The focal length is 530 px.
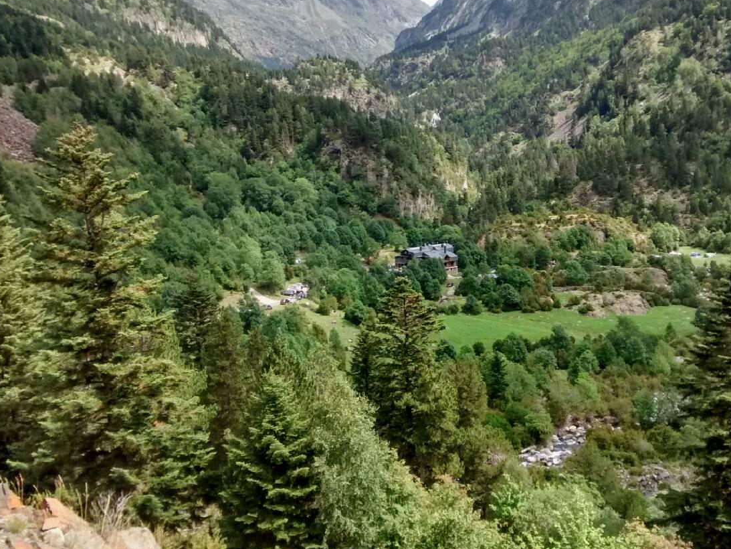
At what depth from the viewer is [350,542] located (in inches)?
803

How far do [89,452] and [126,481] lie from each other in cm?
164

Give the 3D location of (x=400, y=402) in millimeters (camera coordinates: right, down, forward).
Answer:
(2101, 7422, 30370)

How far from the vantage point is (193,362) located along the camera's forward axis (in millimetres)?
44951

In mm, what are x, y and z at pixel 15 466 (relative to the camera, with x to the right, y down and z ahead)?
(-11588, 6407, 18302)

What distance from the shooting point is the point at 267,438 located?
74.6 ft

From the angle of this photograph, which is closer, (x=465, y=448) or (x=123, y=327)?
(x=123, y=327)

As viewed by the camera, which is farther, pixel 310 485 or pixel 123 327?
pixel 310 485

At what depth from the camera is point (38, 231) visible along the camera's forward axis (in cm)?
1986

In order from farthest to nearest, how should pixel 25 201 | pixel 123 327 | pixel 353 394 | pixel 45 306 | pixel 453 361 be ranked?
pixel 25 201
pixel 453 361
pixel 353 394
pixel 45 306
pixel 123 327

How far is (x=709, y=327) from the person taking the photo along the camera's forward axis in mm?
23360

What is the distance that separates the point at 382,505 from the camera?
20.6 m

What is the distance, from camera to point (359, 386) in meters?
38.8

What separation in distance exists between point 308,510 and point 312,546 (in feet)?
6.12

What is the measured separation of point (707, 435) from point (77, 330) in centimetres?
2529

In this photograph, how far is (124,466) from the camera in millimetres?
18337

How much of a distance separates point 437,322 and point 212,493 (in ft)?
55.5

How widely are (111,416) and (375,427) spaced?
662 inches

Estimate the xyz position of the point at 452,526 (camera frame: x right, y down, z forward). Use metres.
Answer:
(2.45, 7.04, 14.62)

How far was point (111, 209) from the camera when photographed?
1875 centimetres

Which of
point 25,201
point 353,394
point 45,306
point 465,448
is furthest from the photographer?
point 25,201

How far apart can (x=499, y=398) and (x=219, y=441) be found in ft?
132

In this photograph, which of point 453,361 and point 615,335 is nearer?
point 453,361
